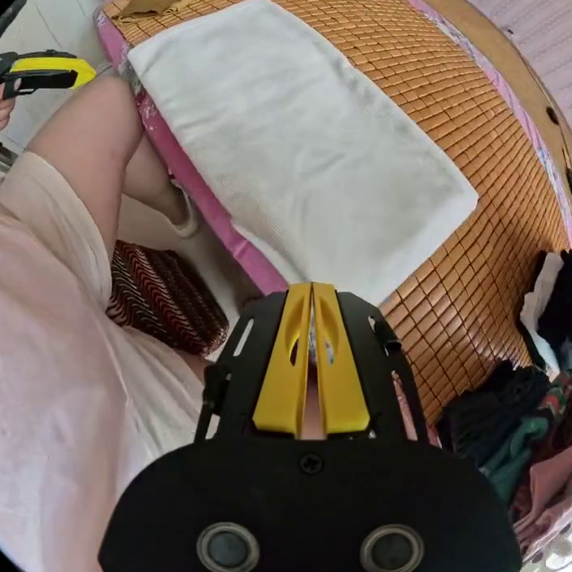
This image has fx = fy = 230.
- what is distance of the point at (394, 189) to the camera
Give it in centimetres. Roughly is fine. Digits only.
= 27
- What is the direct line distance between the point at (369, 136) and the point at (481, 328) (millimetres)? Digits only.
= 445
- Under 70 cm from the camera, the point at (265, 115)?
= yes
